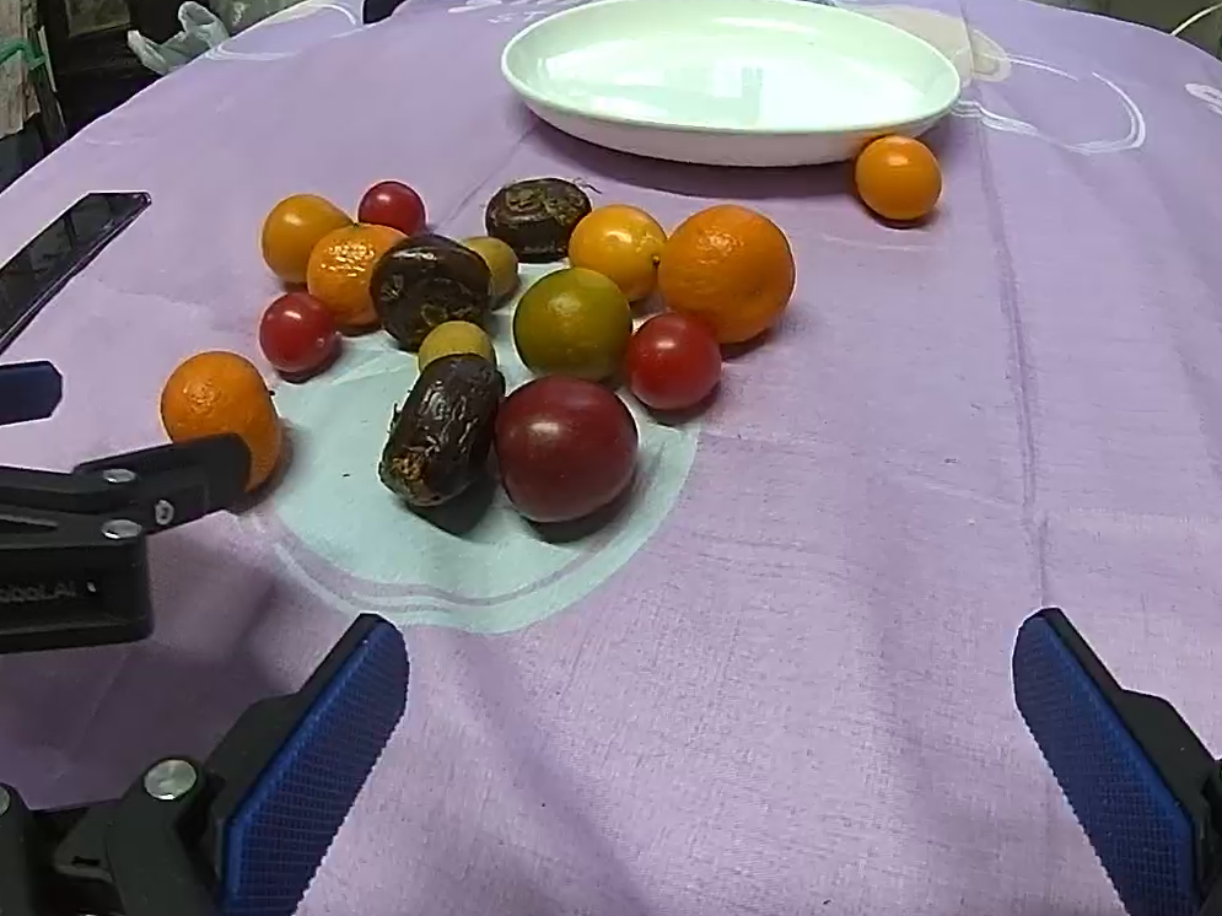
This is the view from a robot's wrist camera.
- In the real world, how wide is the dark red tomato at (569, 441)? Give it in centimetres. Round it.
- Something like 4 cm.
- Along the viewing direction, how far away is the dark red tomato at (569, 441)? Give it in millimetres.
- It's 184 mm away.
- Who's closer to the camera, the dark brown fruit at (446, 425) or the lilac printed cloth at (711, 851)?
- I'd say the lilac printed cloth.
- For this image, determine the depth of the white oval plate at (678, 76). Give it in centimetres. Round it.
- Looks like 42 cm.
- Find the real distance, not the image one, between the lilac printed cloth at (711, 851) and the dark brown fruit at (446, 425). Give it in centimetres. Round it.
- roughly 12 cm
